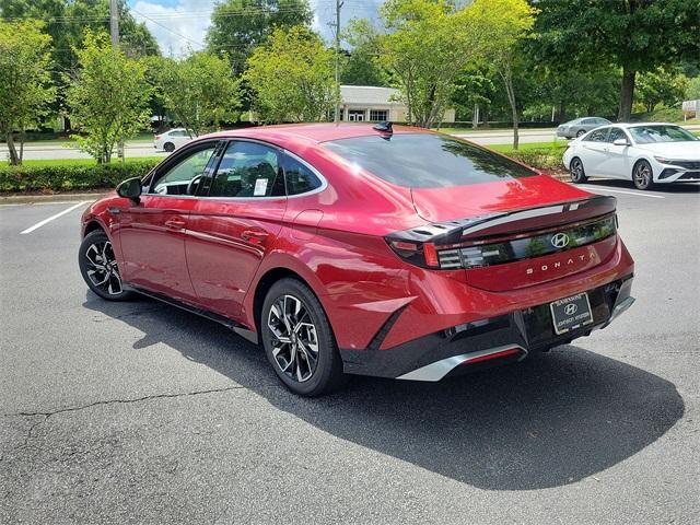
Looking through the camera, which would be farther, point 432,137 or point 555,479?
point 432,137

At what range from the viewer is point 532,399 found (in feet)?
12.2

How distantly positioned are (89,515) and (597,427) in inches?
98.2

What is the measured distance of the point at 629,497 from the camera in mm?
2742

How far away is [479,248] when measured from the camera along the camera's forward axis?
3.13 metres

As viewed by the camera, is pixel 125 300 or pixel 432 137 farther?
pixel 125 300

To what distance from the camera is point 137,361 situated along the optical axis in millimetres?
4434

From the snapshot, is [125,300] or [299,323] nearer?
[299,323]

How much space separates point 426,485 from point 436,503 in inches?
5.7

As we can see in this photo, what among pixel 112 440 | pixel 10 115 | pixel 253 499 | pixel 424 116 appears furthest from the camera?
pixel 424 116

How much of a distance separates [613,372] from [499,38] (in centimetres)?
1670

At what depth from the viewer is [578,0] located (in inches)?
835

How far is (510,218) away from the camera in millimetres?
3199

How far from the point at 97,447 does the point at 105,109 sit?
13425 millimetres

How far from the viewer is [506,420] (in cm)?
347

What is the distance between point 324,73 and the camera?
19.9m

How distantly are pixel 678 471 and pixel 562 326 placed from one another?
0.86 m

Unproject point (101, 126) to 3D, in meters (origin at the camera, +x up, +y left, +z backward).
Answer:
(3.23, 5.91, -15.20)

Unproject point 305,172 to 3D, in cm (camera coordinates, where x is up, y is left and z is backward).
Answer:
(54, 27, -387)

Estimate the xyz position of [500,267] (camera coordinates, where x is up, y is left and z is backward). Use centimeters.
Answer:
(-2, -75, -318)

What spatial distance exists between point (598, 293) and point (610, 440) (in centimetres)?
82

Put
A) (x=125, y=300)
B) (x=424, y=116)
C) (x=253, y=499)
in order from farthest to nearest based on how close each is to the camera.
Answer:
(x=424, y=116)
(x=125, y=300)
(x=253, y=499)

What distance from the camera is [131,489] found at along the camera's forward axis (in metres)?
2.88
